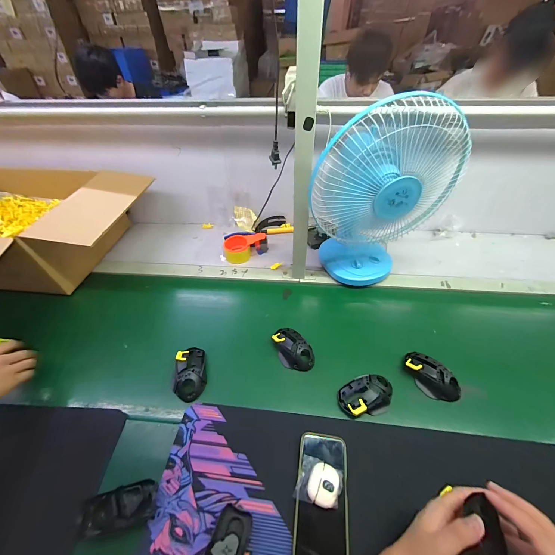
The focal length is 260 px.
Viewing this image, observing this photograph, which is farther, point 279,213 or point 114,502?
point 279,213

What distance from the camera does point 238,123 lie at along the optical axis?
2.446ft

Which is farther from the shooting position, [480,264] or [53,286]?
[480,264]

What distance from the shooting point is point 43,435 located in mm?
482

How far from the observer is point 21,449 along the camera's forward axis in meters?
0.460

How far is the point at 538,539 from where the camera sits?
0.887ft

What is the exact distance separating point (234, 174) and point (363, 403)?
75.1 cm

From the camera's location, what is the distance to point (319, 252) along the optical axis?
0.808 meters

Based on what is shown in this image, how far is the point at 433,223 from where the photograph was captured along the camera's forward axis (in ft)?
2.915

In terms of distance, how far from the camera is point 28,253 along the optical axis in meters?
0.627

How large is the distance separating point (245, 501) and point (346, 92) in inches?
66.15

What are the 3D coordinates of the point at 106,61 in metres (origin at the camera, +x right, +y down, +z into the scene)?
(-0.836, -1.055, 1.257)

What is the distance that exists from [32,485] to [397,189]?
86.3 centimetres

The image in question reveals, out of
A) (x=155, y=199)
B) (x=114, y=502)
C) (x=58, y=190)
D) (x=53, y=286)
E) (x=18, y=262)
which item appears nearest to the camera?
(x=114, y=502)

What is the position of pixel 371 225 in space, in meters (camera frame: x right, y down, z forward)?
(0.247, -0.137, 0.678)

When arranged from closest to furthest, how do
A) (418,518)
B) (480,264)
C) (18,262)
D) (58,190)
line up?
1. (418,518)
2. (18,262)
3. (480,264)
4. (58,190)

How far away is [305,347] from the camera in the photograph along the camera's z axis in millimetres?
580

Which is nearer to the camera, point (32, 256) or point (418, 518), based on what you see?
point (418, 518)

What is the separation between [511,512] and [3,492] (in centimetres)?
74.4

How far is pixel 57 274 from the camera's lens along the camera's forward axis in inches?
27.83

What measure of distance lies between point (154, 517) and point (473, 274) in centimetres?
96.1

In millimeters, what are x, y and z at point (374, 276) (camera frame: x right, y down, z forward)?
(272, -4, 718)

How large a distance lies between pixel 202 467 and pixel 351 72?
1648 mm
